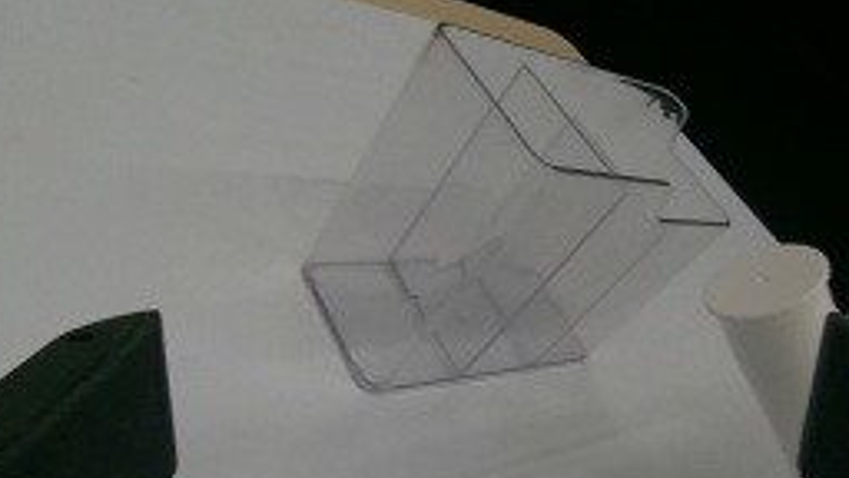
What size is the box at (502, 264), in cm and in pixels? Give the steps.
Actual size ≈ 13.1 cm
Edges: (433, 383), (612, 77)
Size in pixels = √((612 − 433)² + (383 − 77)²) = 355 px
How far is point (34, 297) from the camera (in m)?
0.203
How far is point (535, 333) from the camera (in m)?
0.270
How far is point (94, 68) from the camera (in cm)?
27.7
